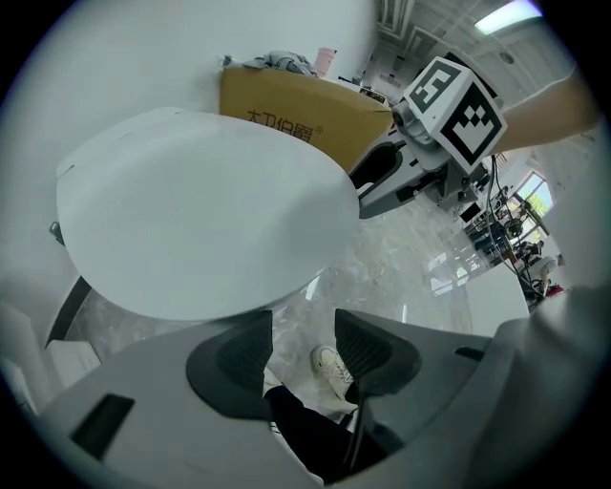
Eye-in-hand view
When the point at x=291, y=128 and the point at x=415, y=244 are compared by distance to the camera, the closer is the point at x=291, y=128.
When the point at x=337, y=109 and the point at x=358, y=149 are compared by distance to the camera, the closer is the point at x=337, y=109.
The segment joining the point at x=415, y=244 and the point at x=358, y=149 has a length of 104.9 cm.
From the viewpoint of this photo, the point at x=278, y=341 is 46.5 cm away.
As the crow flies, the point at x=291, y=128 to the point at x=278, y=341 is 85.8 cm.
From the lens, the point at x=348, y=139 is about 48.0 cm away.
